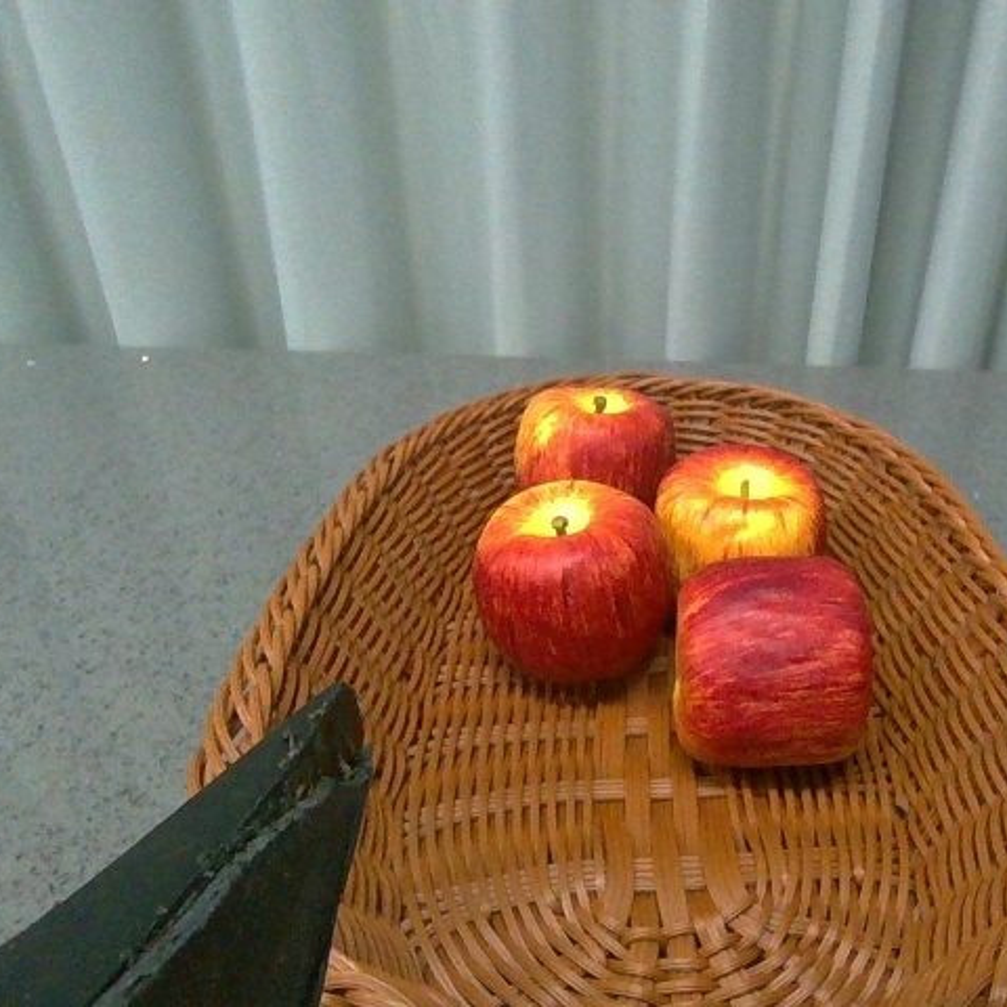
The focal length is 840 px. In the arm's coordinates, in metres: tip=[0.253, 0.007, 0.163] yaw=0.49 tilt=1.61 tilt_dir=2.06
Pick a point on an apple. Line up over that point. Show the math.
Apple: at (775, 651)
Where the gripper would land: below the image
Gap right in the image ≈ 0.038 m
Gap up in the image ≈ 0.119 m
Image right, in the arm's axes = (cos(yaw), sin(yaw)) = (cos(0.49), sin(0.49)) = (0.882, 0.471)
Image up, in the arm's axes = (-sin(yaw), cos(yaw)) = (-0.471, 0.882)
Move = gap right · image right + gap up · image up = 0.038 · (0.882, 0.471) + 0.119 · (-0.471, 0.882) = (-0.023, 0.123) m
Target = tip + move = (0.253, 0.007) + (-0.023, 0.123) = (0.230, 0.130) m
Length of the move = √((-0.023)² + 0.123²) = 0.125 m
Lined up to begin with (within 0.02 m)? 0.125 ≥ 0.02, so no
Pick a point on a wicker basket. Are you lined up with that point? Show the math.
Wicker basket: at (550, 859)
Where the gripper would land: below the image
Gap right in the image ≈ -0.027 m
Gap up in the image ≈ 0.092 m
Image right, in the arm's axes = (cos(yaw), sin(yaw)) = (cos(0.49), sin(0.49)) = (0.882, 0.471)
Image up, in the arm's axes = (-sin(yaw), cos(yaw)) = (-0.471, 0.882)
Move = gap right · image right + gap up · image up = -0.027 · (0.882, 0.471) + 0.092 · (-0.471, 0.882) = (-0.067, 0.068) m
Target = tip + move = (0.253, 0.007) + (-0.067, 0.068) = (0.186, 0.075) m
Length of the move = √((-0.067)² + 0.068²) = 0.095 m
Lined up (within 0.02 m)? 0.095 ≥ 0.02, so no
